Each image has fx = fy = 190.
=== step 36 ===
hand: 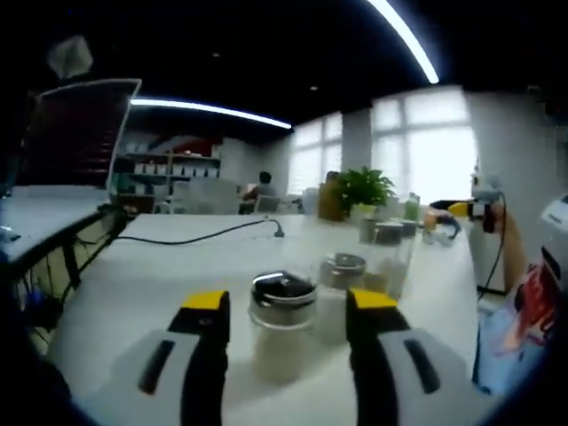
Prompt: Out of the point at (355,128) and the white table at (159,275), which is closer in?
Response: The white table at (159,275).

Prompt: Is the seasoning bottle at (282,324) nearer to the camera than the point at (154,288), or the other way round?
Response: The seasoning bottle at (282,324).

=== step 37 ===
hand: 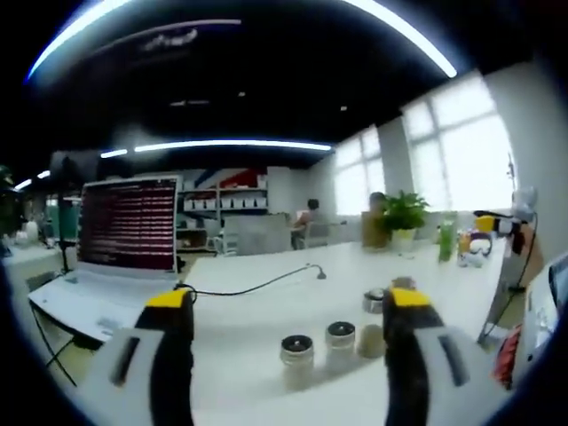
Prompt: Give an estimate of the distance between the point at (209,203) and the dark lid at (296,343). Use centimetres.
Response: About 528.2 cm.

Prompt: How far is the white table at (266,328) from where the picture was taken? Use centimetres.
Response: About 35.9 cm.

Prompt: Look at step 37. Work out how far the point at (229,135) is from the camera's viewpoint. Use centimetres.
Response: About 358.6 cm.

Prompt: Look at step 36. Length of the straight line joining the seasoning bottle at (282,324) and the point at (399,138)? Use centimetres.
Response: About 302.1 cm.

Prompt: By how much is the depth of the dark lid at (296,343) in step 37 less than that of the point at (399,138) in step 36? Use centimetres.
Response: 211.1 cm.

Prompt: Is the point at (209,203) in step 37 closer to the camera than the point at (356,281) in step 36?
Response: No.

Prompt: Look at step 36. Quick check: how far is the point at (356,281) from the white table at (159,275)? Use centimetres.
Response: About 30.1 cm.

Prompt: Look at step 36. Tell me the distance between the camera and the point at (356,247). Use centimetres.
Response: About 56.3 cm.

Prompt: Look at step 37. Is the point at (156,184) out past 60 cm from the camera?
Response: No.

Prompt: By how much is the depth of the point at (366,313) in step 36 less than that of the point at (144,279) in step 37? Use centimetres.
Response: 22.4 cm.

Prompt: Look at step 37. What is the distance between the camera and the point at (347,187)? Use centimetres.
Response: About 420.5 cm.

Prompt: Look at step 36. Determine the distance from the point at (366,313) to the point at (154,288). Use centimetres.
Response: About 27.5 cm.

